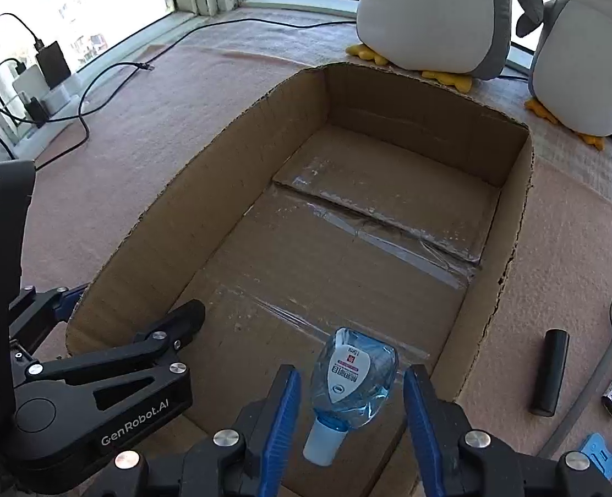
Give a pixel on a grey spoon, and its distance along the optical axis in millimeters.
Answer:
[608,350], 148 millimeters

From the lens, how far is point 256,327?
0.188 meters

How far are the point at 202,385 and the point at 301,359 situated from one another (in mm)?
59

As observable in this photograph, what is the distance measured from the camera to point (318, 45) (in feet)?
1.268

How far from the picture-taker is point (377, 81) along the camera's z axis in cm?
22.4

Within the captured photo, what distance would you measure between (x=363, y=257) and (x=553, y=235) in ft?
0.489

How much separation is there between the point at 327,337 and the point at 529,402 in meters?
0.125

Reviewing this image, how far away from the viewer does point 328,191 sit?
0.760 ft

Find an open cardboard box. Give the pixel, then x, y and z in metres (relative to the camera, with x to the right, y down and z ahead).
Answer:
(514,212), at (0.108, -0.022, 0.154)

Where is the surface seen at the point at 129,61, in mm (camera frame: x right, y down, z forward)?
(-294, -308, 440)

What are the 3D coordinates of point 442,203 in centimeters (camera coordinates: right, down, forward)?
(9.2, -3.2, 21.9)

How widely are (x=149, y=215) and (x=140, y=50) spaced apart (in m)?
0.473

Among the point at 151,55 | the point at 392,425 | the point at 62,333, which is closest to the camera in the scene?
the point at 392,425

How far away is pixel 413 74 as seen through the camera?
1.080ft

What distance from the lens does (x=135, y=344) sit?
0.436 ft

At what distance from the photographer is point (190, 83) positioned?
36.2 centimetres

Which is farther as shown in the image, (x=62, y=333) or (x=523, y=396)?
(x=62, y=333)

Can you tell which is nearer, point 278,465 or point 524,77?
point 278,465

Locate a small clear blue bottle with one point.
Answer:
[352,386]

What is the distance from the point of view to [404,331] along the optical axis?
177 millimetres

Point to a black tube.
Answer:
[550, 380]
